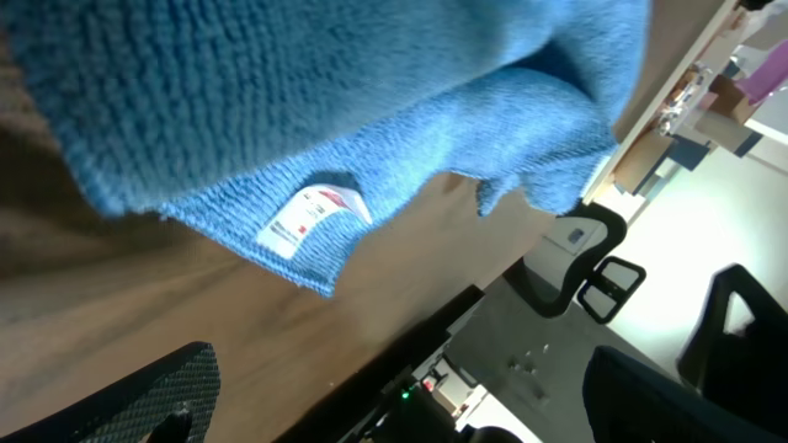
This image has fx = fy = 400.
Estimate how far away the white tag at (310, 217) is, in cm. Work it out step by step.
Physical size: about 3.6 cm
Endpoints: (256, 241), (360, 195)
Size in pixels = sqrt((360 - 256)^2 + (241 - 195)^2) = 114 px
Depth = focal length * physical size / size in pixels = 400 * 3.6 / 114 = 12.6 cm
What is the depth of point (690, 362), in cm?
22.8
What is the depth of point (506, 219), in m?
0.425
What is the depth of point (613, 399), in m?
0.082
